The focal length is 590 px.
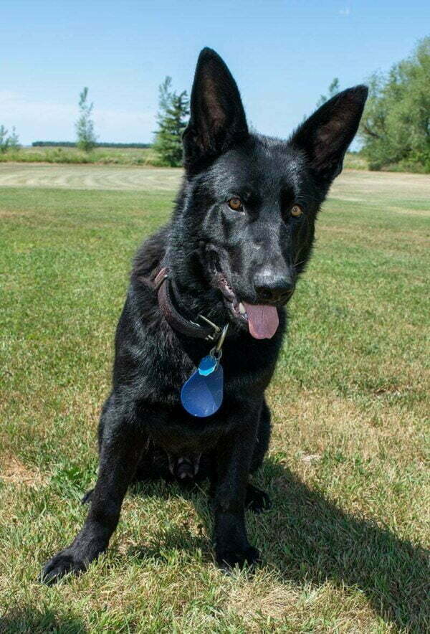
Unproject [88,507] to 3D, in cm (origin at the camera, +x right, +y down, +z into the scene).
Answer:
(-59, 88, 276)

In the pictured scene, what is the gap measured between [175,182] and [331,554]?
1506 inches

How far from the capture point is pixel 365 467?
3.34 metres

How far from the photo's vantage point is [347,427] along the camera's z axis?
383cm

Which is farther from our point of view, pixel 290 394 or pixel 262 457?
pixel 290 394

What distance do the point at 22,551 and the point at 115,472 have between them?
0.49m

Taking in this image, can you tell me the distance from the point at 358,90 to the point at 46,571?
2295 mm

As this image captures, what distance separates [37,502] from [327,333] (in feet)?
11.9

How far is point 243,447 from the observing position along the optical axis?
2549mm

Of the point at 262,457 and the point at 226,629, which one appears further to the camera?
the point at 262,457

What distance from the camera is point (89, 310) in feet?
20.2

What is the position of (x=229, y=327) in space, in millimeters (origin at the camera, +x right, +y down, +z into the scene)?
(60, 42, 2432)

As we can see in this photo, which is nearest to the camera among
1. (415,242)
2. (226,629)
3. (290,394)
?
(226,629)

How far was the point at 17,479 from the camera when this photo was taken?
9.98 ft

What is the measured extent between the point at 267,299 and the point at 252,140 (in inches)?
31.0

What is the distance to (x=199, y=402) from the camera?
7.39 feet

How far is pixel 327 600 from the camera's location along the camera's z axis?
229cm

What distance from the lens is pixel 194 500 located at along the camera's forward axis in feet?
9.52

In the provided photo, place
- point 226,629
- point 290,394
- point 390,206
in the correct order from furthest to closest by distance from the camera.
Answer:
point 390,206, point 290,394, point 226,629

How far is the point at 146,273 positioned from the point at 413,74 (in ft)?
240

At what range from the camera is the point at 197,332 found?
7.86ft

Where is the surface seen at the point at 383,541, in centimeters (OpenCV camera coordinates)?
(76, 101, 268)
